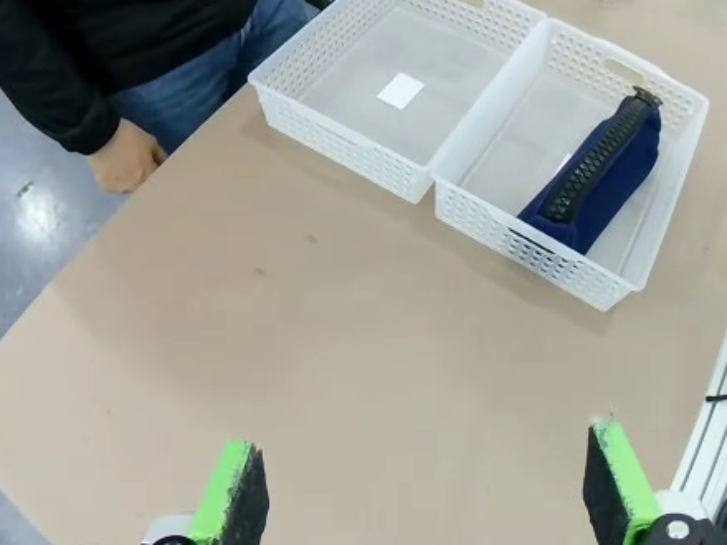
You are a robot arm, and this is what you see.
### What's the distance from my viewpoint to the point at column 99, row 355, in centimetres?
51.3

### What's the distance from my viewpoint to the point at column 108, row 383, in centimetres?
50.1

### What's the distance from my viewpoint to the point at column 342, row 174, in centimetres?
60.8

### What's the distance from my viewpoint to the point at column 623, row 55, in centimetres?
60.2

